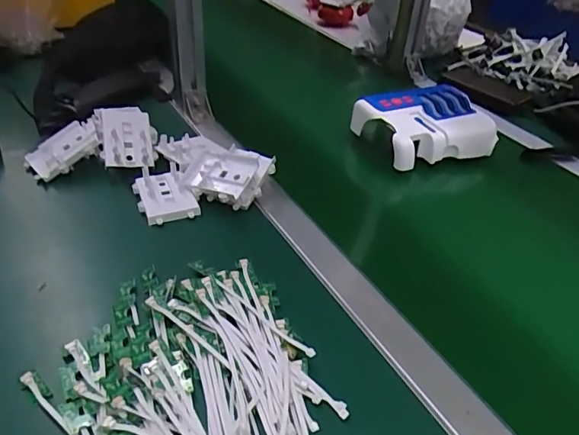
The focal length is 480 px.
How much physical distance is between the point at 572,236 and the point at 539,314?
16.4 cm

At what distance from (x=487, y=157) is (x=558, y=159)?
0.372 feet

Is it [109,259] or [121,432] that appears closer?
[121,432]

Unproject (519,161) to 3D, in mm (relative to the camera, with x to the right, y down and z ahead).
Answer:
(335, -81, 701)

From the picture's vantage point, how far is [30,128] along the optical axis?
0.66 metres

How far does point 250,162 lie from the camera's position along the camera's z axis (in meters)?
0.56

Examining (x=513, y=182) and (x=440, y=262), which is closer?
(x=513, y=182)

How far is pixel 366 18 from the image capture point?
35.61 inches

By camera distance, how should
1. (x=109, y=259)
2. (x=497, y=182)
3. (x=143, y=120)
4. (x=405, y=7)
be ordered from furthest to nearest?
(x=405, y=7), (x=497, y=182), (x=143, y=120), (x=109, y=259)

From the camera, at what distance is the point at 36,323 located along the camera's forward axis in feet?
1.43

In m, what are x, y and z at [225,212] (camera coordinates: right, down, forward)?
(-0.075, -0.006, 0.568)

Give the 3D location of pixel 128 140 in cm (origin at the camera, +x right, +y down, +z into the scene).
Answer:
(-20.1, -9.6, 60.1)

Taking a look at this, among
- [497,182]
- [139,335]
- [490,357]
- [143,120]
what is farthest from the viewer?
[490,357]

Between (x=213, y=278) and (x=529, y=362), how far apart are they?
28.81 inches

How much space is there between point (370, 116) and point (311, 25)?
0.45 metres

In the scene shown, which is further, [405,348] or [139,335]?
[405,348]

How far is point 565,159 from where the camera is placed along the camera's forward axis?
69.9 centimetres

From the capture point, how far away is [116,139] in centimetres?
59.1

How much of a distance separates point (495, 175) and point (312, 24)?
0.52m

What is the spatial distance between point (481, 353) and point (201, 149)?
2.197 ft

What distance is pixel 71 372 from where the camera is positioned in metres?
0.39

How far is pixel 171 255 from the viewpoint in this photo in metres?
0.55

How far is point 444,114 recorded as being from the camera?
0.67 m
